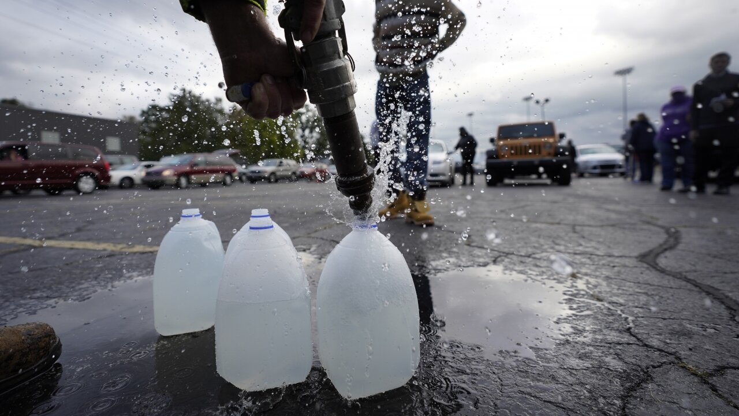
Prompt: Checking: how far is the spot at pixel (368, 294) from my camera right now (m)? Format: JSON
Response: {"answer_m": 0.669}

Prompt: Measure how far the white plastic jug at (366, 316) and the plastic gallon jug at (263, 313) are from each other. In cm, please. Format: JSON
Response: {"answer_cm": 15.2}

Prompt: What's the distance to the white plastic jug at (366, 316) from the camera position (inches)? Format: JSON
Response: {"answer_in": 26.3}

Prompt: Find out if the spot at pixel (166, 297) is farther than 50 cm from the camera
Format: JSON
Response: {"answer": true}

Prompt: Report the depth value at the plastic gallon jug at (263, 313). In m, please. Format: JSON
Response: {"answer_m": 0.690}

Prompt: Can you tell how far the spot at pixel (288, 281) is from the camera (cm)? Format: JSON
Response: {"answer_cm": 69.7}

